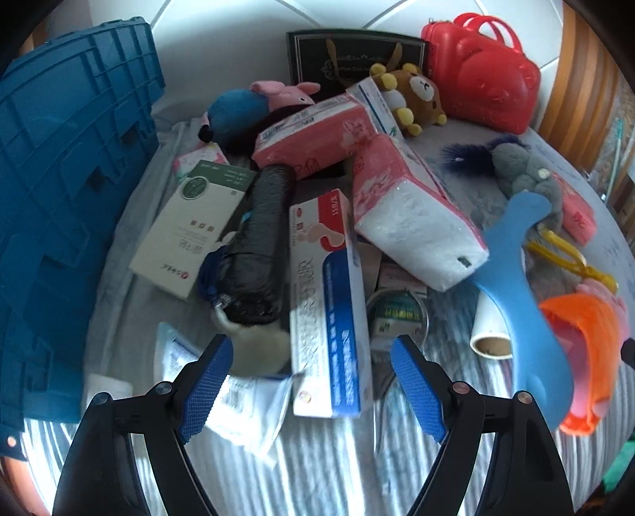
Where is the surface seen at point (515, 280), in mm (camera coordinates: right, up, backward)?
(155, -6, -140)

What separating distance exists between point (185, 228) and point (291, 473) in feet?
0.709

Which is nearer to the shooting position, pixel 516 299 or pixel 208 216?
pixel 516 299

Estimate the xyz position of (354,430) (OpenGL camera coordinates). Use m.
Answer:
(0.029, -0.113, -0.145)

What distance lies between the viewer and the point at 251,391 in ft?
0.394

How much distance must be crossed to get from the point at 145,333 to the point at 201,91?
1.840 ft

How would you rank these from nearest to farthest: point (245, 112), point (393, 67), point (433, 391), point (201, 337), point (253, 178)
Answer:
point (433, 391) < point (201, 337) < point (253, 178) < point (245, 112) < point (393, 67)

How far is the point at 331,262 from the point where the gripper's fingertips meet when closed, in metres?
0.042

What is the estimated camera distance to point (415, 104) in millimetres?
312

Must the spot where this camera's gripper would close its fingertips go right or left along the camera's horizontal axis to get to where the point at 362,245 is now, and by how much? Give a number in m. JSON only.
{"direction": "right", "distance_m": 0.030}

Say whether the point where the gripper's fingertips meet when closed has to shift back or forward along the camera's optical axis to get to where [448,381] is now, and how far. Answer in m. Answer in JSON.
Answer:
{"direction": "back", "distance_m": 0.057}

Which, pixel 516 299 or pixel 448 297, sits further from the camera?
pixel 448 297

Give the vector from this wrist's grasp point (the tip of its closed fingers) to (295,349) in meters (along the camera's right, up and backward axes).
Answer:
(-0.010, -0.008, 0.000)

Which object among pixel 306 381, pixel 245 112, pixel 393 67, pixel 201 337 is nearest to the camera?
pixel 306 381

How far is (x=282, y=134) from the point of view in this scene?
0.206m

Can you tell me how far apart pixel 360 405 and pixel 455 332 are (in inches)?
4.74

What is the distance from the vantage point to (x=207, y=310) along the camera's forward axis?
19.7 centimetres

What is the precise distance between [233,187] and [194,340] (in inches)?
5.61

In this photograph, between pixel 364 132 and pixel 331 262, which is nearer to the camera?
pixel 331 262

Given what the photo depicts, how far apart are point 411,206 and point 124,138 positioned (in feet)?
1.120

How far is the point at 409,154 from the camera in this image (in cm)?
15.5

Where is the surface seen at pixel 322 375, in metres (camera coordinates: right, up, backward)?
(0.005, -0.054, -0.119)

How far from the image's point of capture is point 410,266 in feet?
0.481

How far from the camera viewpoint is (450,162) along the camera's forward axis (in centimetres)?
29.1

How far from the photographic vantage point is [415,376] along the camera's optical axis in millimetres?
84

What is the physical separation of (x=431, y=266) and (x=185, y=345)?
0.169 metres

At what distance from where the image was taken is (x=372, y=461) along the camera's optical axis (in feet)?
0.431
